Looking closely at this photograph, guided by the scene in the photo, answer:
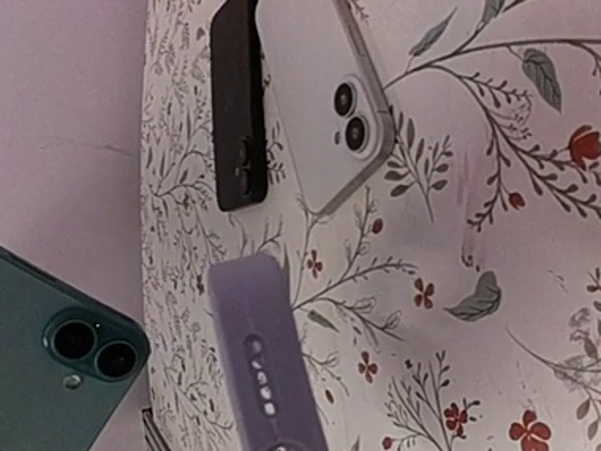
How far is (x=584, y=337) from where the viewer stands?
139 mm

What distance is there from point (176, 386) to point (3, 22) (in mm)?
493

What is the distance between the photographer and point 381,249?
0.738ft

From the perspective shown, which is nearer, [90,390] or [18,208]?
[90,390]

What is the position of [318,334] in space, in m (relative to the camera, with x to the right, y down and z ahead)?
(0.009, 0.056, 0.276)

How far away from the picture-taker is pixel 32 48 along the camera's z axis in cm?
60.8

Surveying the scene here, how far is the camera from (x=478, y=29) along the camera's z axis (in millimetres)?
171

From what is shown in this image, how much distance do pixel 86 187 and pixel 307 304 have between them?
489 millimetres

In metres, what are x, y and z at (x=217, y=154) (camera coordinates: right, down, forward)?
(-0.058, -0.050, 0.373)

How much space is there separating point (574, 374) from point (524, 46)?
103mm

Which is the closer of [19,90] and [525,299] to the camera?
[525,299]

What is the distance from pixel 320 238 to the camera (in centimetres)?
27.0

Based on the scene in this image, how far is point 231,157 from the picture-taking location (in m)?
0.348

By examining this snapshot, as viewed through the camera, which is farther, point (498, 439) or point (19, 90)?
point (19, 90)

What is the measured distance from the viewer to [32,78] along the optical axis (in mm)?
615

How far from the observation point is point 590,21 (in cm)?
13.2

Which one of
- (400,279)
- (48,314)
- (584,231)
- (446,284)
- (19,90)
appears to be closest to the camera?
(584,231)

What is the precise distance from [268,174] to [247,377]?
0.251 meters

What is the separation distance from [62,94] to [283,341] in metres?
0.665

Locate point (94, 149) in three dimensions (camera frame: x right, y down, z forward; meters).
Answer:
(-0.270, -0.102, 0.670)

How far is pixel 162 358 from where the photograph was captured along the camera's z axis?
59.6 centimetres

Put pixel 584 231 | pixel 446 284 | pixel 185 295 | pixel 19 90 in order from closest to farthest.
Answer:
1. pixel 584 231
2. pixel 446 284
3. pixel 185 295
4. pixel 19 90

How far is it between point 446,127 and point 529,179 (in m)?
0.042
